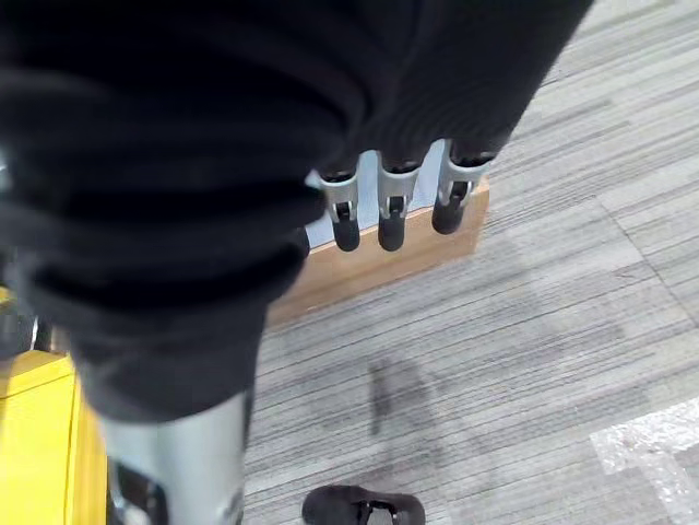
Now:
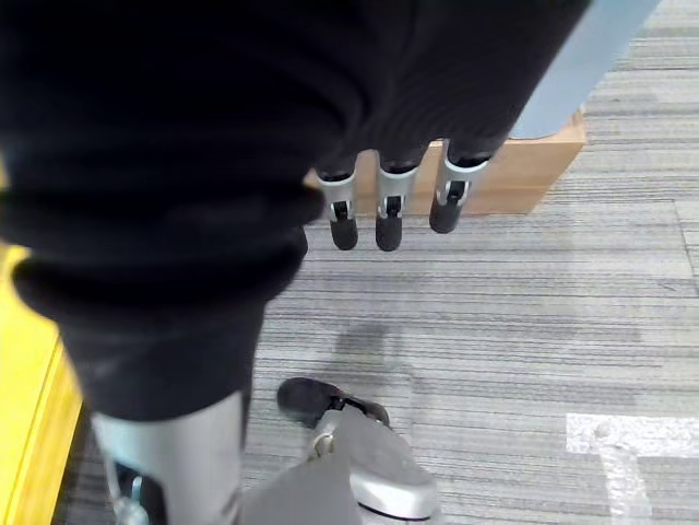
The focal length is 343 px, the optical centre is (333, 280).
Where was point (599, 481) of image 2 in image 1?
[649, 495]
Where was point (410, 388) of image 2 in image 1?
[432, 464]
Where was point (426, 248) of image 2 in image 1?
[397, 314]
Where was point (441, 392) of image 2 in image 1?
[464, 456]
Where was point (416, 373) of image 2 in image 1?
[433, 445]
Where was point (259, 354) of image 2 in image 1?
[272, 483]
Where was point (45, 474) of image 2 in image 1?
out of view
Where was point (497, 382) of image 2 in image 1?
[512, 425]
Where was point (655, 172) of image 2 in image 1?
[568, 177]
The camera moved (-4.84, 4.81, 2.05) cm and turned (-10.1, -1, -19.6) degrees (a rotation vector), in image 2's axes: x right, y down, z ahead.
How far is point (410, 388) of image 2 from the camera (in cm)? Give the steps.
Same point in image 1: (432, 464)
Lens distortion: small
Without the rotation = (432, 464) rotated by (10.1, 1, 19.6) degrees = (378, 415)
Disparity in x = 378 − 410 = -32 px
Pixels from centre = 378 − 333 = 45 px
Depth = (focal length × move right − pixels from centre × move ahead) ÷ disparity = (343 × (-4.84) − 45 × 2.05) ÷ (-32) = (-1660.12 − 92.25) ÷ (-32) = -1752.37 ÷ (-32) = 54.8 cm
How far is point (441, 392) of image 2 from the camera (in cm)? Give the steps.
Same point in image 1: (464, 456)
Lens distortion: small
Without the rotation = (464, 456) rotated by (10.1, 1, 19.6) degrees = (408, 418)
Disparity in x = 408 − 441 = -33 px
Pixels from centre = 408 − 333 = 75 px
Depth = (focal length × move right − pixels from centre × move ahead) ÷ disparity = (343 × (-4.84) − 75 × 2.05) ÷ (-33) = (-1660.12 − 153.75) ÷ (-33) = -1813.87 ÷ (-33) = 55.0 cm
